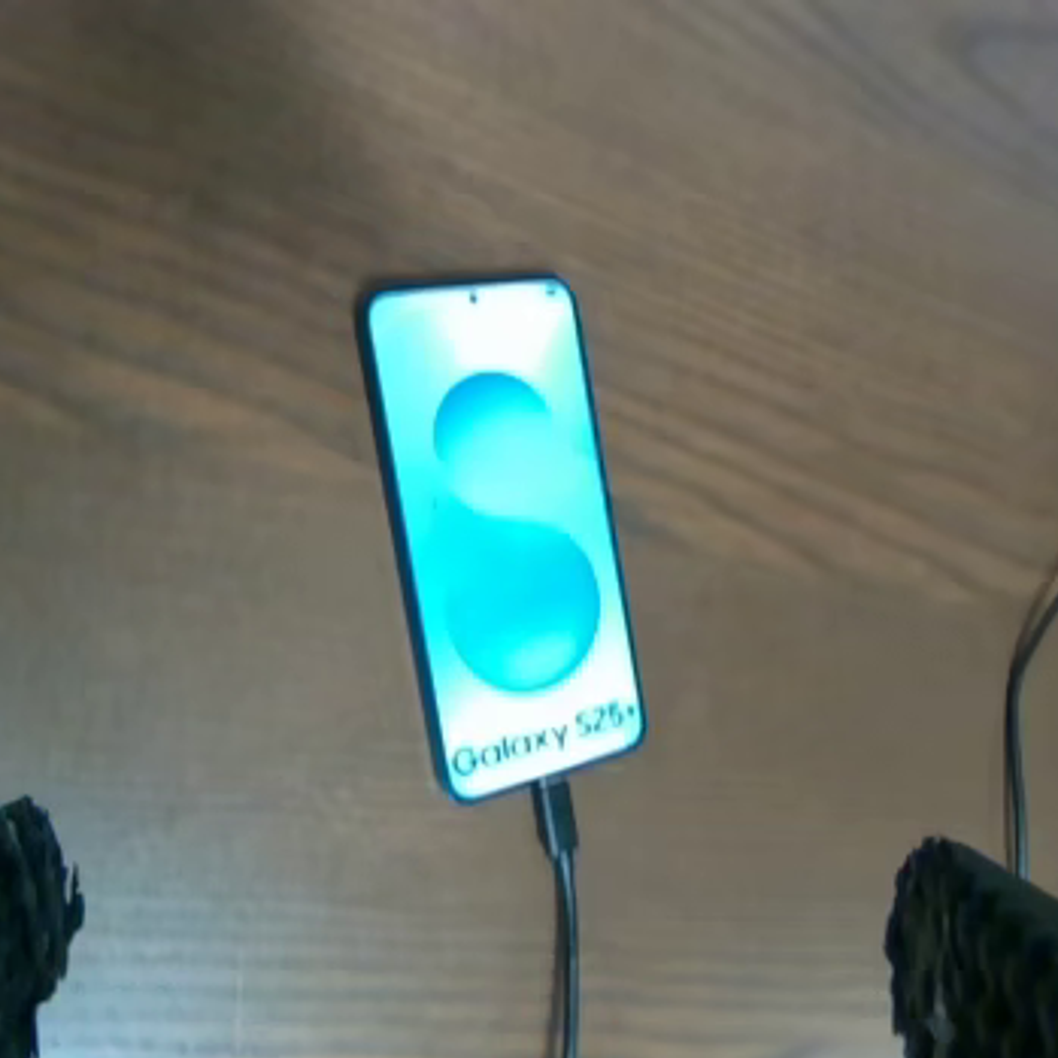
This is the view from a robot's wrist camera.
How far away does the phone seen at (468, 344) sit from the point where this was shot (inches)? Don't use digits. Twelve inches
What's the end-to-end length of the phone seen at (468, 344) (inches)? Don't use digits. Six inches
